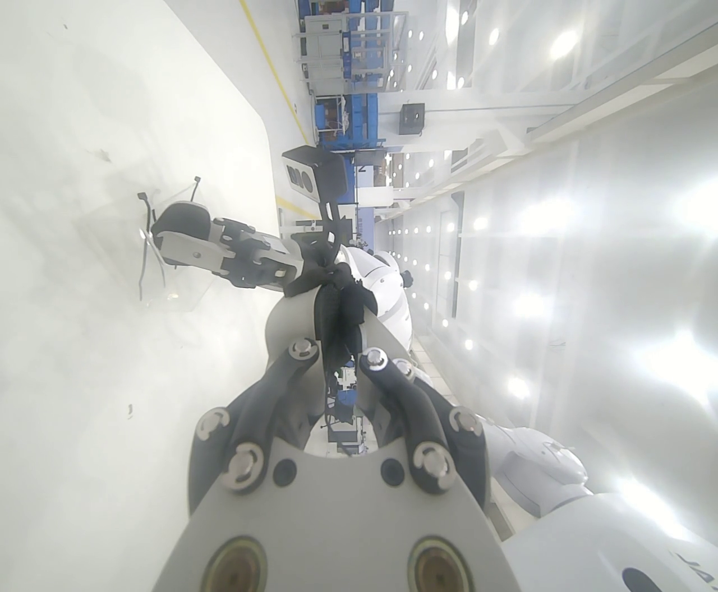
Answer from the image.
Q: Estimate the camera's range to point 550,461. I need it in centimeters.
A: ~43.0cm
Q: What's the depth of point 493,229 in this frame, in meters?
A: ~5.881m
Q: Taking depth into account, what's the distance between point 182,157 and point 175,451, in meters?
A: ~0.329m
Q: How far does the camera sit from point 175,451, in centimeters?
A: ~26.2cm
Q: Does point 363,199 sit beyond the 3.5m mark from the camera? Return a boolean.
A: True
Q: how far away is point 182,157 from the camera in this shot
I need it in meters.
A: ~0.298m
